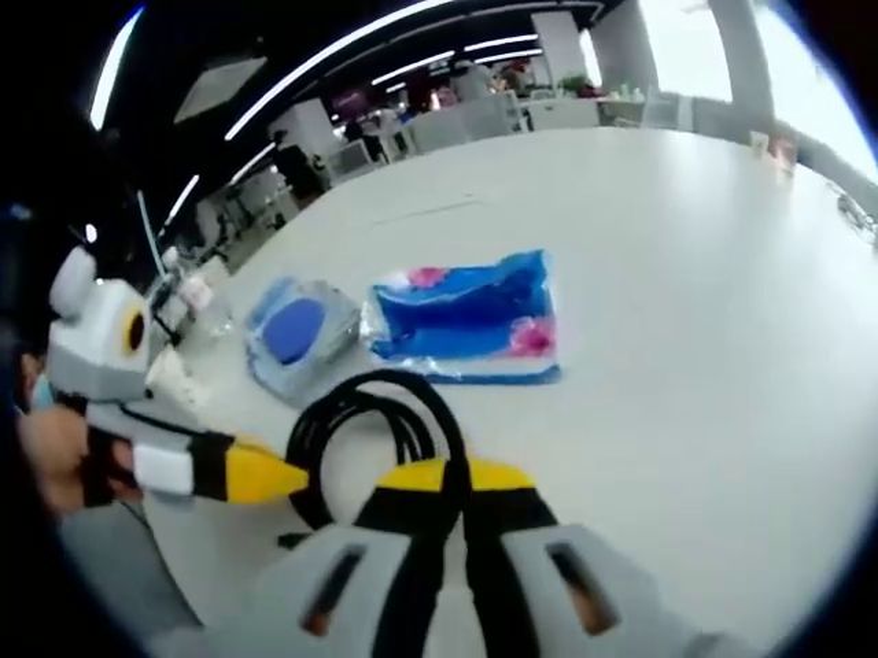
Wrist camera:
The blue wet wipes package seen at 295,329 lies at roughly 26 centimetres from the camera.
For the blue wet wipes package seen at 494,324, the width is 13 centimetres.
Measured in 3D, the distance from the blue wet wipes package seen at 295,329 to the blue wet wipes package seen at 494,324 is 20 centimetres.
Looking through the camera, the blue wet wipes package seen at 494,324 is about 19 centimetres away.
